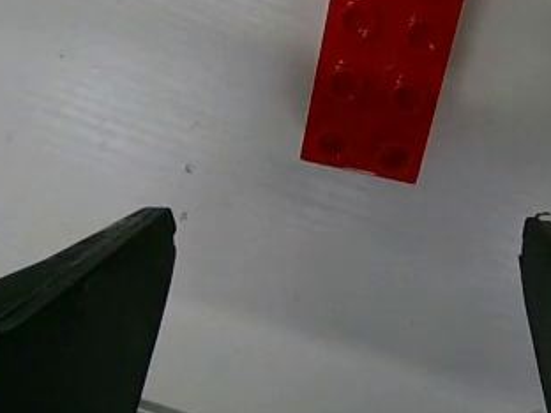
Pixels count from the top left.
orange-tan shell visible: NO
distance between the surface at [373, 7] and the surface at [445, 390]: 0.131m
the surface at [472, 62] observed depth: 0.180m
